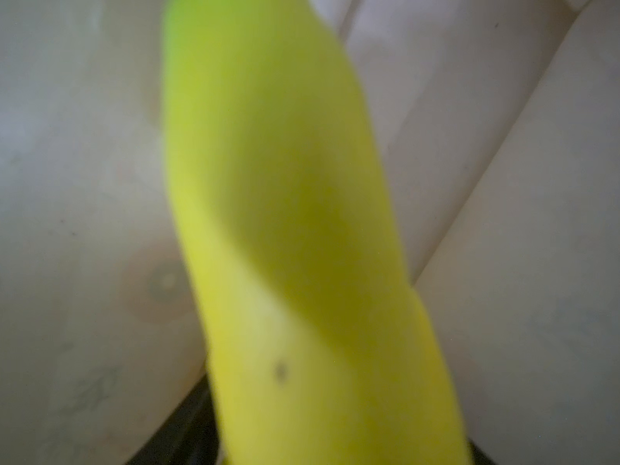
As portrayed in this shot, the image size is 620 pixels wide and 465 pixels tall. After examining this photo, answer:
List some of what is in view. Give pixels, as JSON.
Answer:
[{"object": "banana", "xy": [286, 241]}]

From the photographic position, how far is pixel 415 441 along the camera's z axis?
0.219 ft

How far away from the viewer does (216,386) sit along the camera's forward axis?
7.6 cm

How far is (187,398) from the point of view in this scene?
7.1cm

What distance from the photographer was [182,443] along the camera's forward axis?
0.190 feet

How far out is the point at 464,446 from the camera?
0.206ft

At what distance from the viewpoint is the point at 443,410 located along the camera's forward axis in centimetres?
7.3

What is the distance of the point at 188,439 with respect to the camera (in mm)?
60

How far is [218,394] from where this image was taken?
0.257 ft
